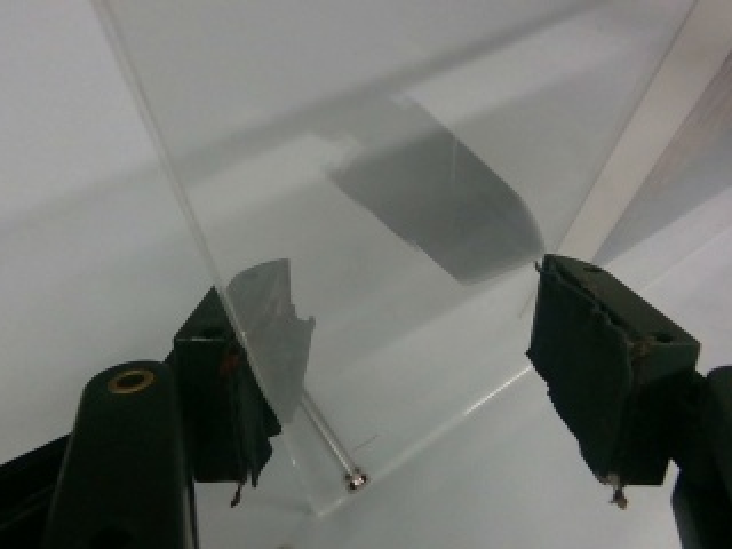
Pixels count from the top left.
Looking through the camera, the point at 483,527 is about 160 millimeters away.
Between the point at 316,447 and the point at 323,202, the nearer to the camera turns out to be the point at 316,447.
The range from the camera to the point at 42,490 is 64 millimeters.
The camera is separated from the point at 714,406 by 65 millimeters.
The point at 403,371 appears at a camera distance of 180 millimeters.
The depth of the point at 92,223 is 196 millimeters.
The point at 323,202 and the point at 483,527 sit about 137 millimeters from each other.
